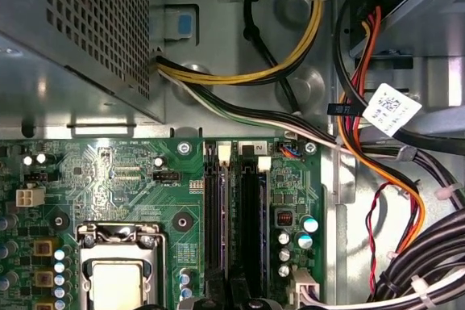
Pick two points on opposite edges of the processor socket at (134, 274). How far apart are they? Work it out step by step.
True size ≈ 4.9 cm
Opposite edges: (80, 277), (165, 273)
Size in pixels = √((165 − 80)² + (277 − 273)²) = 85 px
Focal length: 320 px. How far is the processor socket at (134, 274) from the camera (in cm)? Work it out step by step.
Distance from the camera = focal length × true size / size in pixels = 320 × 4.9 / 85 = 18.4 cm
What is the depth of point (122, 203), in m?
0.189
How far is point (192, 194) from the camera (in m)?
0.187
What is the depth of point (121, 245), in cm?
18.4
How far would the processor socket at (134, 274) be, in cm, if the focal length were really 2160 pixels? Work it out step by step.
Distance from the camera = focal length × true size / size in pixels = 2160 × 4.9 / 85 = 124.5 cm
